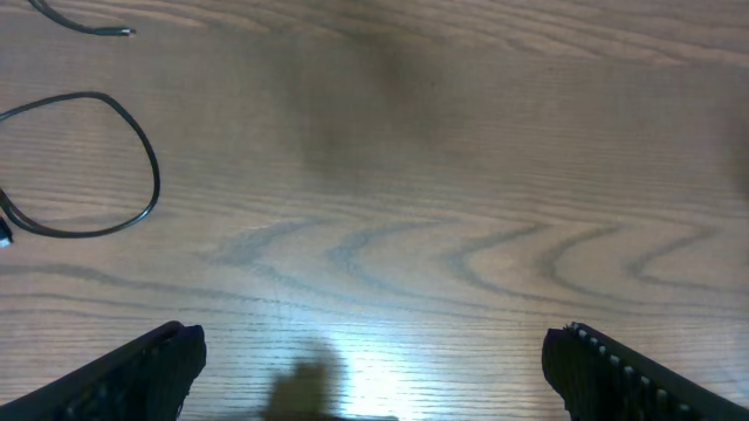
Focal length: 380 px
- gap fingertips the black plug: 15.7 inches.
